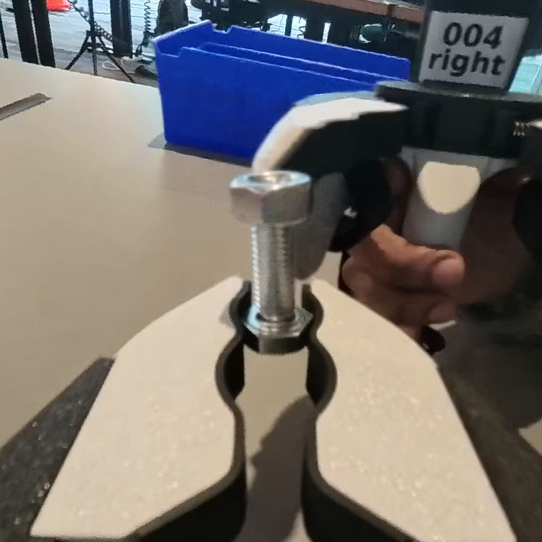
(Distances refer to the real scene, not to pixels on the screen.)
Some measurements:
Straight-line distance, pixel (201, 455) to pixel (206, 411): 1.0 centimetres.
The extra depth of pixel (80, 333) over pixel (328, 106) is 12.0 centimetres.
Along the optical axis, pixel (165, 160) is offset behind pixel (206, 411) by 44.5 centimetres.
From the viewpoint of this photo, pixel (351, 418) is 7.9 centimetres away.
